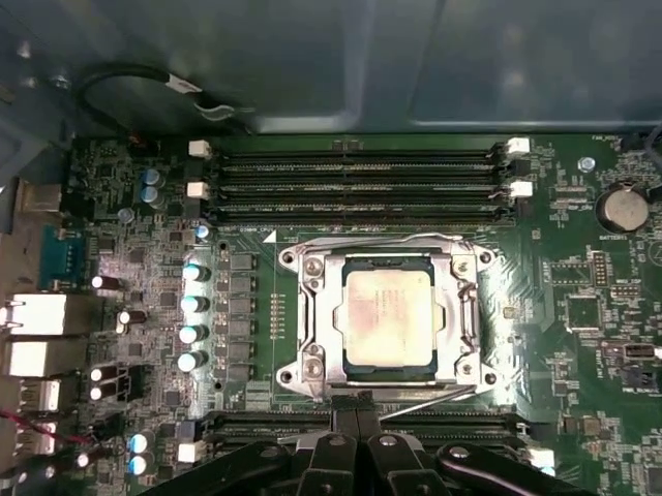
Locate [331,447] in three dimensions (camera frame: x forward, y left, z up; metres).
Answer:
(0.107, -0.001, -0.051)

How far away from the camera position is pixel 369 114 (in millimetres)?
189

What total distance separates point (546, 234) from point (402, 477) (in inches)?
5.92

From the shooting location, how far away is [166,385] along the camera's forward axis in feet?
0.628

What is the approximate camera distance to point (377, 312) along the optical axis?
185 millimetres

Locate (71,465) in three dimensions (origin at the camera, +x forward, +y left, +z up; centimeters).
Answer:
(18.7, 11.8, -9.8)

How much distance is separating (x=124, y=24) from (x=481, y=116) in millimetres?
150

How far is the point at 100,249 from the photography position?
0.658ft

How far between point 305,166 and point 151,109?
7.4cm

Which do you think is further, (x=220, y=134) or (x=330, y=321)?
(x=220, y=134)

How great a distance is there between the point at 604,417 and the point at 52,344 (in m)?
0.245

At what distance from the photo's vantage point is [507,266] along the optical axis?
7.67 inches

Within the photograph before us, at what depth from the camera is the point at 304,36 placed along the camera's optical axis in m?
0.137

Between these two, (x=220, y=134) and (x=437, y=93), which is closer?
(x=437, y=93)

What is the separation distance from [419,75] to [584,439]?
175 mm

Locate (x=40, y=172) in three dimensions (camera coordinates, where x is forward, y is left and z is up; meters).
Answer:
(0.187, 0.133, 0.037)

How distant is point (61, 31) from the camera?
0.132 metres

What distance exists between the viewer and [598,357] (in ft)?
0.617

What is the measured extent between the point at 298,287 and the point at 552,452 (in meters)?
0.128

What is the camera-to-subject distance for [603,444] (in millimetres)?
183
